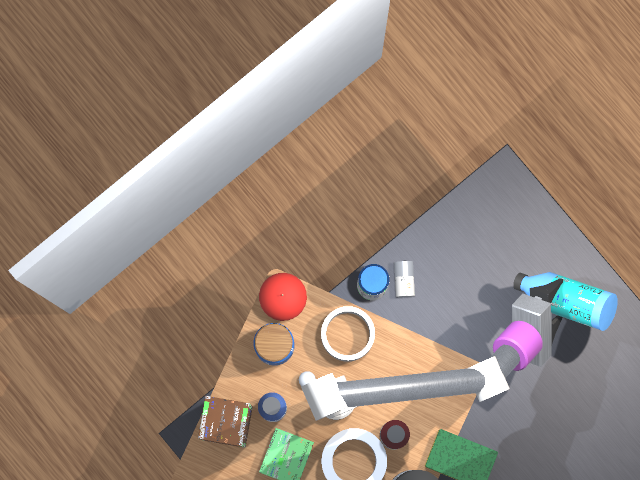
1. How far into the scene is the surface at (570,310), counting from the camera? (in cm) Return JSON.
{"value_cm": 392}
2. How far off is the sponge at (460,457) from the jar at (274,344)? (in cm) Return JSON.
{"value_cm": 38}
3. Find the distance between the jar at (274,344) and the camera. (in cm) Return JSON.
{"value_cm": 402}
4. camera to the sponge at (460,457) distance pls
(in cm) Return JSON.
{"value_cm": 407}
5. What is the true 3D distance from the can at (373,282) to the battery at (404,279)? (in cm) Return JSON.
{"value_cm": 12}
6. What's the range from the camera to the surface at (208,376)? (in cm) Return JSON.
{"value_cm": 473}
